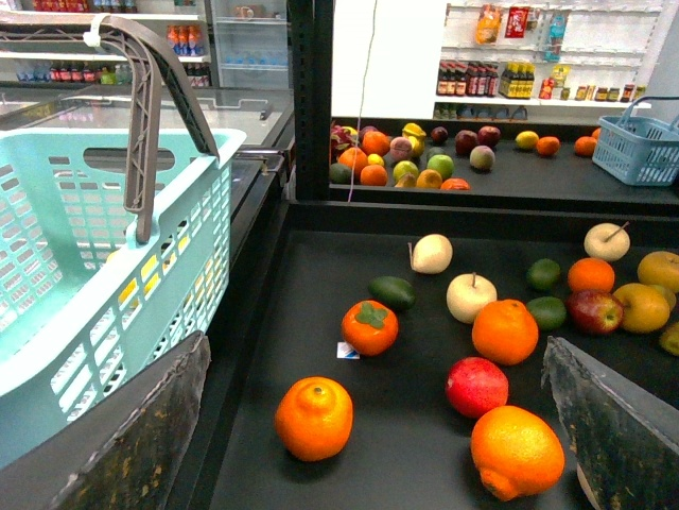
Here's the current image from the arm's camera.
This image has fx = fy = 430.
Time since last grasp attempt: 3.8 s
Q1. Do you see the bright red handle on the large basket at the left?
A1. The large basket's handle is dark grey-brown, not bright red.

Q2. Not the pixel distance, the real one: how far is the teal basket at [64, 244] from the tangerine at [315, 418]? I need it in millimetres. Leave out the unit.
A2. 366

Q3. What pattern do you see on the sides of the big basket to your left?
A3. Rows of small cut-out holes

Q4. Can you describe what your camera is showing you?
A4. A pale green plastic basket with a dark handle stands beside assorted fruit spread over a black surface, with shelves of bottles and packets behind and dark gripper fingers at the lower edges.

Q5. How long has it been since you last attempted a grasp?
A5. It has been 3.8 seconds since my last grasp attempt.

Q6. Verify: the tangerine at [315, 418] has smaller depth from the camera than point [451, 320]. Yes or no?
A6. yes

Q7. The orange at [519, 452] is how far from the camera? I need it in millimetres. Leave out the unit.
A7. 433

